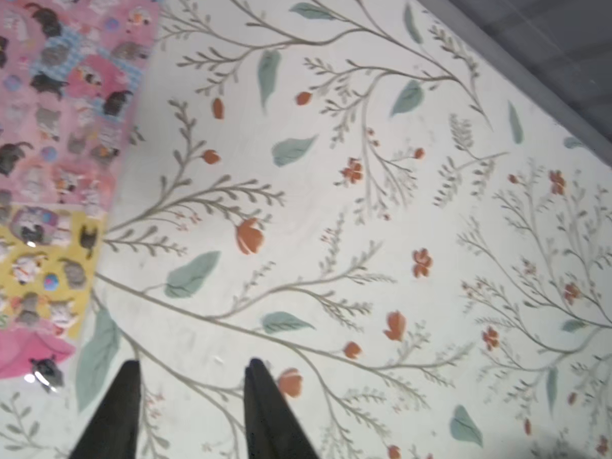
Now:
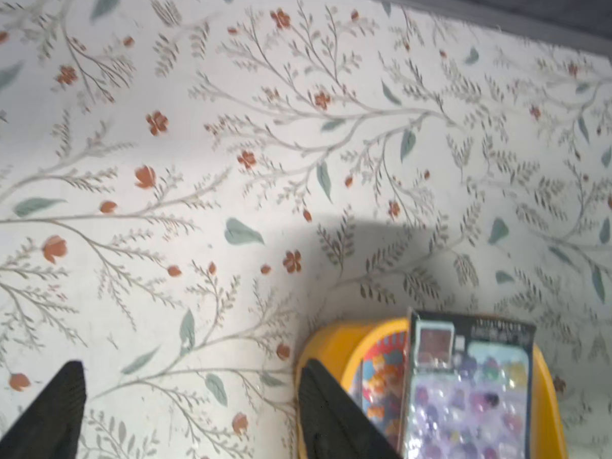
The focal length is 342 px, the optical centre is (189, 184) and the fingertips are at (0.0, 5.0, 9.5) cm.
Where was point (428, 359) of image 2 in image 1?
out of view
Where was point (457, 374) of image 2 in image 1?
out of view
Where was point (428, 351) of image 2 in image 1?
out of view
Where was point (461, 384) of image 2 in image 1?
out of view
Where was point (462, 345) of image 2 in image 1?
out of view
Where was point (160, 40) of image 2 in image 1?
[447, 163]
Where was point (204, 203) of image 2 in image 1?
[441, 378]
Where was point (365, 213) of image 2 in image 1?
[578, 442]
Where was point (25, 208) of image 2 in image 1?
[273, 323]
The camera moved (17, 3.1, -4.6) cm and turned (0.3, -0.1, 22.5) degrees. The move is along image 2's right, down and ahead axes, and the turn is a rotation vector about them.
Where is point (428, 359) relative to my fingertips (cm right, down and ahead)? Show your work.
Same point in image 1: out of view, so can't triangulate
Depth by eye ≈ 20.0 cm
Right of the camera ≈ 14.0 cm
Down from the camera ≈ 9.6 cm
From the fingertips = (right, down, depth) - fingertips = (14.0, 9.6, 20.0) - (0.0, 5.0, 9.5) = (14.0, 4.6, 10.5) cm
Between the fingers? no
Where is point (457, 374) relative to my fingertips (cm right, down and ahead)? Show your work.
Same point in image 1: out of view, so can't triangulate
Depth by eye ≈ 20.5 cm
Right of the camera ≈ 16.1 cm
Down from the camera ≈ 10.7 cm
From the fingertips = (right, down, depth) - fingertips = (16.1, 10.7, 20.5) - (0.0, 5.0, 9.5) = (16.1, 5.7, 11.0) cm
Between the fingers? no
